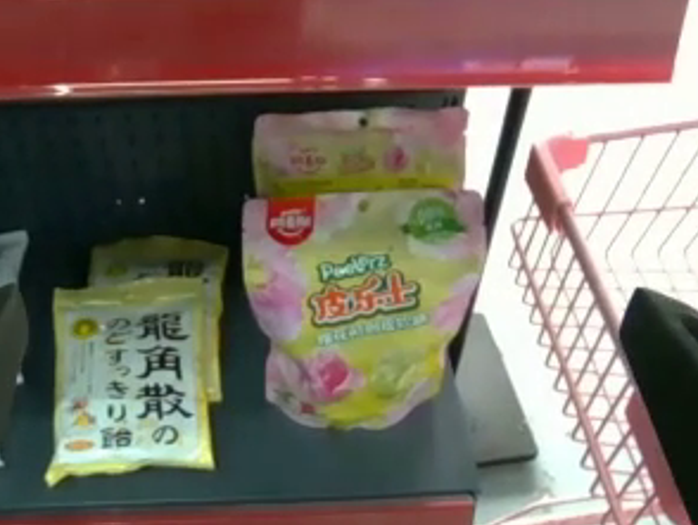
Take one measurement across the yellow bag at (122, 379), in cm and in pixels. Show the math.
Physical span: about 12.1 cm
Endpoints: (55, 383), (202, 376)
Apparent span = sqrt((202 - 55)^2 + (383 - 376)^2) = 147 px
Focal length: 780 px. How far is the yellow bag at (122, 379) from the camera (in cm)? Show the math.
Distance = focal length * physical span / apparent span = 780 * 12.1 / 147 = 64.2 cm
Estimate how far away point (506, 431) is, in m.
1.246
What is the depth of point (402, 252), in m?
0.540
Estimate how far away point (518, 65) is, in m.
0.285
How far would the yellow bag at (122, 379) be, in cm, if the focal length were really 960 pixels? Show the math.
Distance = focal length * physical span / apparent span = 960 * 12.1 / 147 = 79.0 cm
